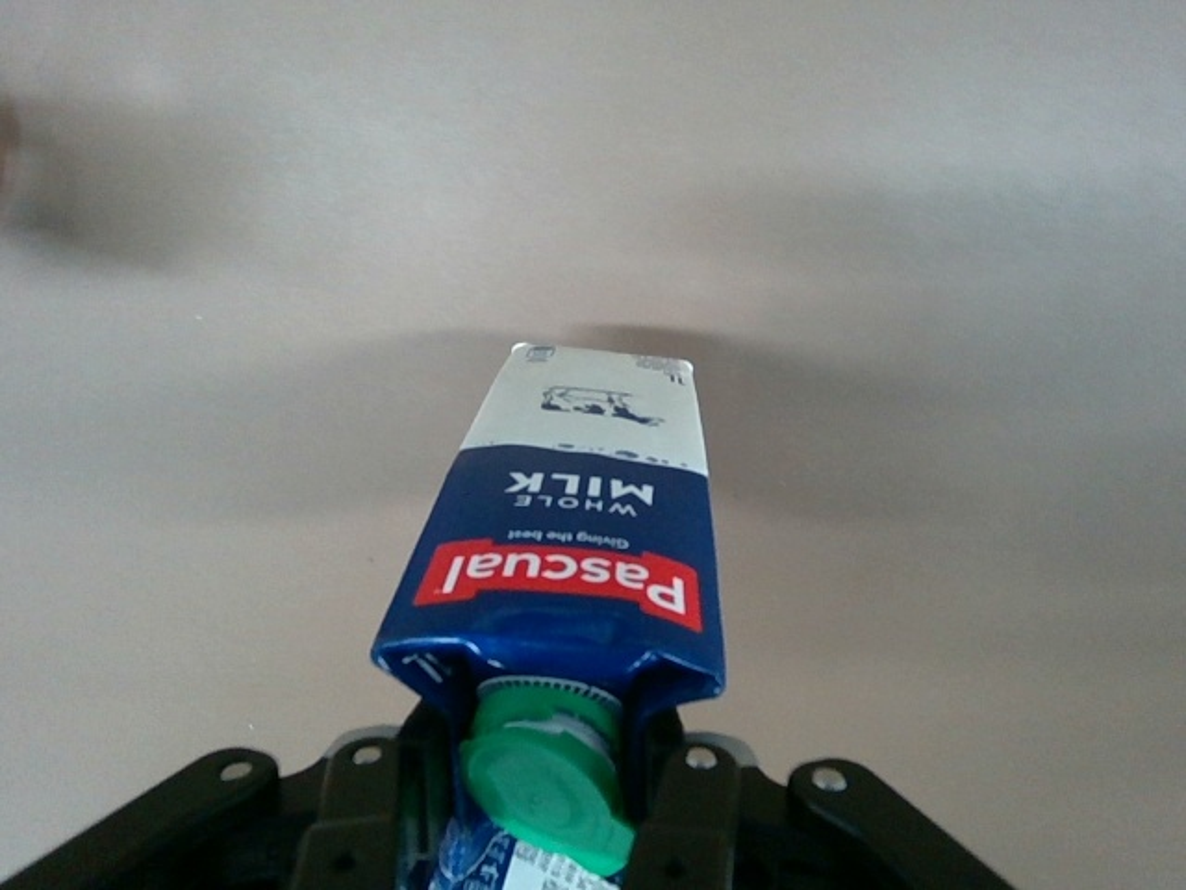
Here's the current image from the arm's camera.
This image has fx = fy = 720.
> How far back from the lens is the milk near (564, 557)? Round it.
Somewhere near 14 centimeters.
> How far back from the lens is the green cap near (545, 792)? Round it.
Somewhere near 12 centimeters.
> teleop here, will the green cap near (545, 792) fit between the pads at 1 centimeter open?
No
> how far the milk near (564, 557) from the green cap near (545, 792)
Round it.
I get 4 centimeters.
